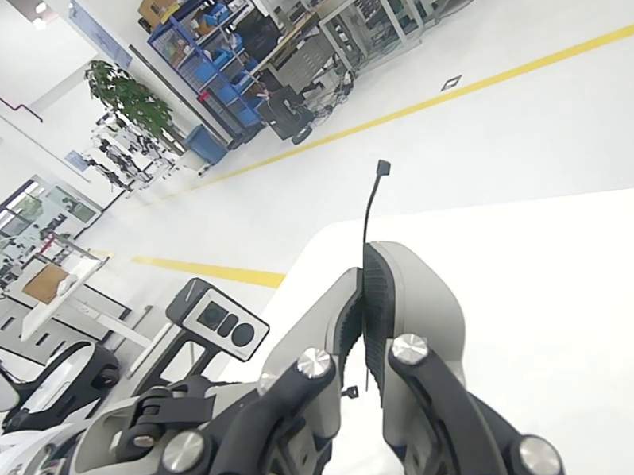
I'm about to grab the leafy plant at (130, 100). How wide is it, in m?
0.53 meters
